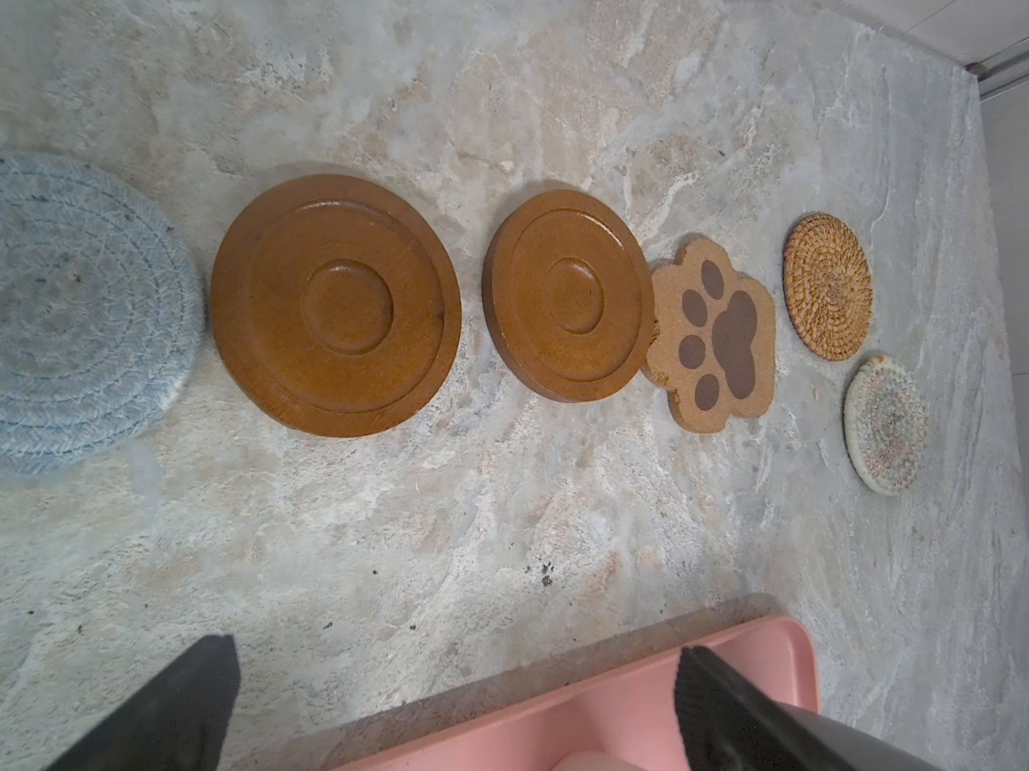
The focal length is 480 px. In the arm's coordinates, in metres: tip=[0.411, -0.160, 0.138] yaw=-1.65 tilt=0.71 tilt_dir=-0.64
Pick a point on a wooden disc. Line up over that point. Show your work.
Wooden disc: pixel (336, 300)
Where the gripper would land: (330, 543)
Offset right in the image ≈ -0.002 m
Offset up in the image ≈ 0.101 m
Image right, in the arm's axes = (cos(yaw), sin(yaw)) = (cos(-1.65), sin(-1.65)) = (-0.079, -0.997)
Image up, in the arm's axes = (-sin(yaw), cos(yaw)) = (0.997, -0.079)
Move = offset right × image right + offset up × image up = -0.002 × (-0.079, -0.997) + 0.101 × (0.997, -0.079) = (0.101, -0.006) m
New position = tip + move = (0.411, -0.160) + (0.101, -0.006) = (0.512, -0.166) m
Distance to move = √(0.101² + (-0.006)²) = 0.101 m
Lined up before moving (within 0.02 m)? 0.101 ≥ 0.02, so no
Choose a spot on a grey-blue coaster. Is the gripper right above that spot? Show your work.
Grey-blue coaster: pixel (18, 294)
Where the gripper would land: (330, 543)
Offset right in the image ≈ -0.114 m
Offset up in the image ≈ 0.091 m
Image right, in the arm's axes = (cos(yaw), sin(yaw)) = (cos(-1.65), sin(-1.65)) = (-0.079, -0.997)
Image up, in the arm's axes = (-sin(yaw), cos(yaw)) = (0.997, -0.079)
Move = offset right × image right + offset up × image up = -0.114 × (-0.079, -0.997) + 0.091 × (0.997, -0.079) = (0.100, 0.106) m
New position = tip + move = (0.411, -0.160) + (0.100, 0.106) = (0.511, -0.054) m
Distance to move = √(0.100² + 0.106²) = 0.146 m
Lined up (within 0.02 m)? 0.146 ≥ 0.02, so no
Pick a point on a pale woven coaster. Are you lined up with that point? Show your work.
Pale woven coaster: pixel (830, 297)
Where the gripper would land: (330, 543)
Offset right in the image ≈ 0.378 m
Offset up in the image ≈ 0.146 m
Image right, in the arm's axes = (cos(yaw), sin(yaw)) = (cos(-1.65), sin(-1.65)) = (-0.079, -0.997)
Image up, in the arm's axes = (-sin(yaw), cos(yaw)) = (0.997, -0.079)
Move = offset right × image right + offset up × image up = 0.378 × (-0.079, -0.997) + 0.146 × (0.997, -0.079) = (0.116, -0.388) m
New position = tip + move = (0.411, -0.160) + (0.116, -0.388) = (0.527, -0.548) m
Distance to move = √(0.116² + (-0.388)²) = 0.405 m
Lined up (within 0.02 m)? 0.405 ≥ 0.02, so no
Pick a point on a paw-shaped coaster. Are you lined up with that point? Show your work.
Paw-shaped coaster: pixel (711, 353)
Where the gripper would land: (330, 543)
Offset right in the image ≈ 0.239 m
Offset up in the image ≈ 0.095 m
Image right, in the arm's axes = (cos(yaw), sin(yaw)) = (cos(-1.65), sin(-1.65)) = (-0.079, -0.997)
Image up, in the arm's axes = (-sin(yaw), cos(yaw)) = (0.997, -0.079)
Move = offset right × image right + offset up × image up = 0.239 × (-0.079, -0.997) + 0.095 × (0.997, -0.079) = (0.076, -0.246) m
New position = tip + move = (0.411, -0.160) + (0.076, -0.246) = (0.487, -0.406) m
Distance to move = √(0.076² + (-0.246)²) = 0.257 m
Lined up (within 0.02 m)? 0.257 ≥ 0.02, so no
